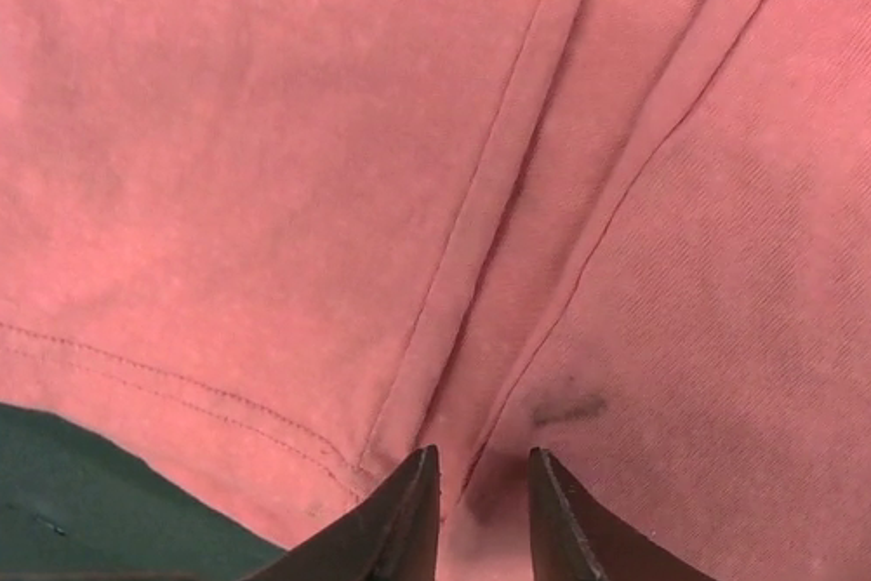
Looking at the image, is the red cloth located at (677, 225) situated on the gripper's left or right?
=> Right.
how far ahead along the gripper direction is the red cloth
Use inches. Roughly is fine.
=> About 1 inch.
